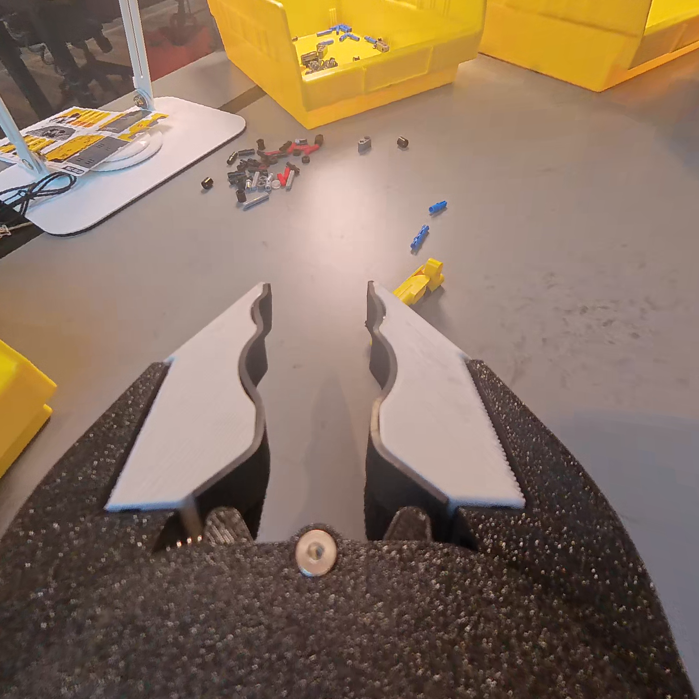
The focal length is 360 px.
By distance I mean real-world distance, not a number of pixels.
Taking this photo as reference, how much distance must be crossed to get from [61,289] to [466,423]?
29.1 cm

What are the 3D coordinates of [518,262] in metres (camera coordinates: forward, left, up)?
(0.245, -0.111, 0.060)

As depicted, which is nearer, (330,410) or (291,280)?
(330,410)

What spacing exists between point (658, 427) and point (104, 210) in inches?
15.78

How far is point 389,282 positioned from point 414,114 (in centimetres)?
23.9

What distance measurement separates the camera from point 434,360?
0.318 ft

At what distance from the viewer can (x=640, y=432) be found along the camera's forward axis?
7.22 inches

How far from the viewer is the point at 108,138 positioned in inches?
13.27

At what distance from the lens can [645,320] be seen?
217 mm

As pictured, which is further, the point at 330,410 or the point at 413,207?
the point at 413,207

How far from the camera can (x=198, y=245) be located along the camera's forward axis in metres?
0.266

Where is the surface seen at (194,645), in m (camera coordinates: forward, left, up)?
(0.045, 0.019, -0.035)

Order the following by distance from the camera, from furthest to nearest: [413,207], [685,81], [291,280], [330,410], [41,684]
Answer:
1. [685,81]
2. [413,207]
3. [291,280]
4. [330,410]
5. [41,684]

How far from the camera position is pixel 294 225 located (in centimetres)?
27.4

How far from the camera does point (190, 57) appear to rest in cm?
181.5

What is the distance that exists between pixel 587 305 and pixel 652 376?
0.164ft

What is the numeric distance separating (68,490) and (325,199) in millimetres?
276

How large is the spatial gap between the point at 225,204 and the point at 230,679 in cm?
31.1

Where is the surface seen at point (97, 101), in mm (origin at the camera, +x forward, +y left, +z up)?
(1655, 1288, 1272)

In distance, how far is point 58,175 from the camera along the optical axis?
30.3cm

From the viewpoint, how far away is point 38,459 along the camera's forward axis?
0.181 metres

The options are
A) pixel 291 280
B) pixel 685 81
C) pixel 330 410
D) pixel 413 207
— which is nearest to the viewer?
pixel 330 410
